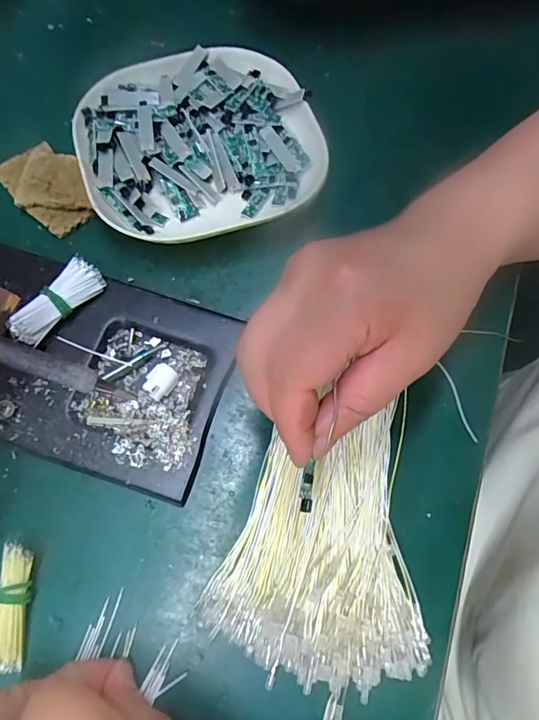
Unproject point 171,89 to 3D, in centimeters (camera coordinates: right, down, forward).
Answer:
(-6.1, -16.9, 29.7)

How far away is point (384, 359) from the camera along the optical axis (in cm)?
18.0

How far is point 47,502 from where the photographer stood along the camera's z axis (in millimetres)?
235

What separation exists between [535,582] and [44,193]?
0.32m

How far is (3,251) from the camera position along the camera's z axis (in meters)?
0.27

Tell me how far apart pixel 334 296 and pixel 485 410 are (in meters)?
0.13

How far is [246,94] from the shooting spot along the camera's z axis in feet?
0.98

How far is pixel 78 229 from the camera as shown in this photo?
0.28 meters

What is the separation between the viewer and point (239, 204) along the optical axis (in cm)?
28.7

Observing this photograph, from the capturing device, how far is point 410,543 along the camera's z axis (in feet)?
0.78

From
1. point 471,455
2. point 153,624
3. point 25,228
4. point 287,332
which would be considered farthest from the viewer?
point 25,228

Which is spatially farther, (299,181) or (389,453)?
(299,181)

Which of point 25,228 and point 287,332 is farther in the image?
point 25,228

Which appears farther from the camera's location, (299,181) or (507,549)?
(299,181)

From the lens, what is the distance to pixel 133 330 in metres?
0.26

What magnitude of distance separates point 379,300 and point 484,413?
12.2 cm

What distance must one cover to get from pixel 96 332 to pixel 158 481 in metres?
0.09

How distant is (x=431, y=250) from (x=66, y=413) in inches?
7.38

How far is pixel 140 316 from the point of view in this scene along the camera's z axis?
257mm

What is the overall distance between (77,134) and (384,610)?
303mm

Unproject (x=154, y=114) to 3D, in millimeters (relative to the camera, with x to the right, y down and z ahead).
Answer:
(-70, -149, 288)

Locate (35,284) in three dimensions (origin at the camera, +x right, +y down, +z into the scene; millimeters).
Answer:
(-127, -41, 258)

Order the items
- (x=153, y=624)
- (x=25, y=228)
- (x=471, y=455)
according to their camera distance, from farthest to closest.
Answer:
(x=25, y=228) → (x=471, y=455) → (x=153, y=624)
